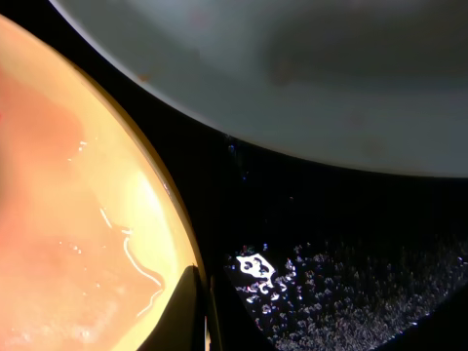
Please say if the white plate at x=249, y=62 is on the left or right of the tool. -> right
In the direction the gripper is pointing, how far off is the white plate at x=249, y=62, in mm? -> approx. 13 mm
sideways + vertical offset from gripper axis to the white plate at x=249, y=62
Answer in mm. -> right: 13 mm; up: 63 mm
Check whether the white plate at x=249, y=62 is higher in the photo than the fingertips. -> yes
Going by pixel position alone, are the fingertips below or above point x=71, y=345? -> above
